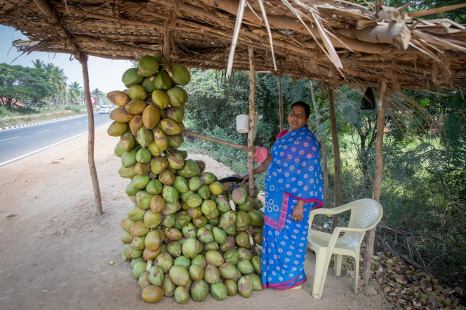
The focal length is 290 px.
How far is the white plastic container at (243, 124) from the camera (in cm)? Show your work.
Endpoints: (242, 114), (242, 133)
Real size ≈ 18.0 cm
Size in pixels = 133 − 114 = 19 px
Distance from the camera = focal length × real size / size in pixels = 290 × 18.0 / 19 = 274.7 cm
